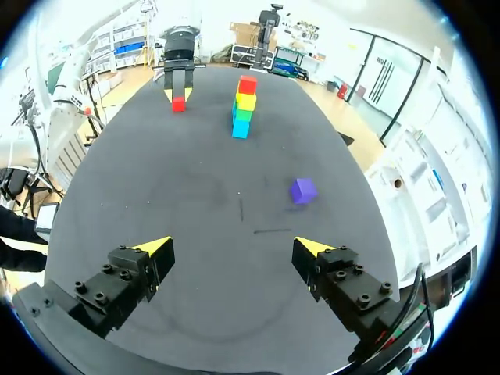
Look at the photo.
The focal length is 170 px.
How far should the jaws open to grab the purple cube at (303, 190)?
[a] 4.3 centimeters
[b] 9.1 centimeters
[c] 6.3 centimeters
[a]
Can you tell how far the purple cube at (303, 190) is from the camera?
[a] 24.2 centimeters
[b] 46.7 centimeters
[a]
